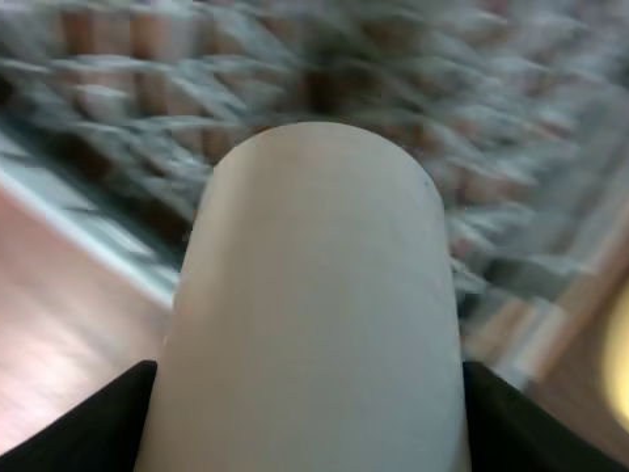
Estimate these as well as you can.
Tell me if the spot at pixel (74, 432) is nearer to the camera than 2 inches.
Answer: no
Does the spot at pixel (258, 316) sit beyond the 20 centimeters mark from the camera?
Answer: no
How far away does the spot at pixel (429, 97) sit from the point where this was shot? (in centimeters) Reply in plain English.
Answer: Relative to the camera, the spot at pixel (429, 97) sits at a depth of 32.8 centimeters.
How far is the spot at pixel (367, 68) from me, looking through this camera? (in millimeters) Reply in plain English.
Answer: The spot at pixel (367, 68) lies at roughly 314 millimeters from the camera.
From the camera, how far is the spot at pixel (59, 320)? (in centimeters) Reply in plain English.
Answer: The spot at pixel (59, 320) is at a depth of 26.8 centimeters.
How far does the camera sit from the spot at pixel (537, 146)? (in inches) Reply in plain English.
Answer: The depth of the spot at pixel (537, 146) is 14.0 inches.
